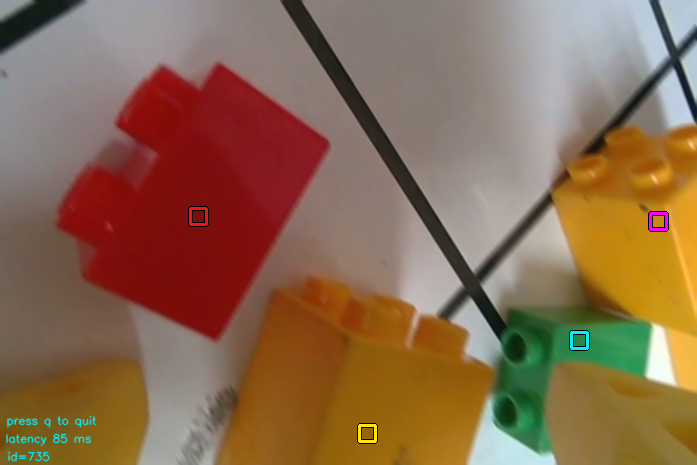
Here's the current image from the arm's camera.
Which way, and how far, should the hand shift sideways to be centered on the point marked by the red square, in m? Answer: Left by 0.022 metres
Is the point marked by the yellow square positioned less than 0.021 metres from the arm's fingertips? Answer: Yes
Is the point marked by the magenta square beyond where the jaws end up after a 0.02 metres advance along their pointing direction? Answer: Yes
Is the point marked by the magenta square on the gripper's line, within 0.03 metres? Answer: No
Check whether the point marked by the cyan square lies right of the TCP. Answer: Yes
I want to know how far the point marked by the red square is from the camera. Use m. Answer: Approximately 0.080 metres
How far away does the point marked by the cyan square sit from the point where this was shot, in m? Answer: Approximately 0.132 metres
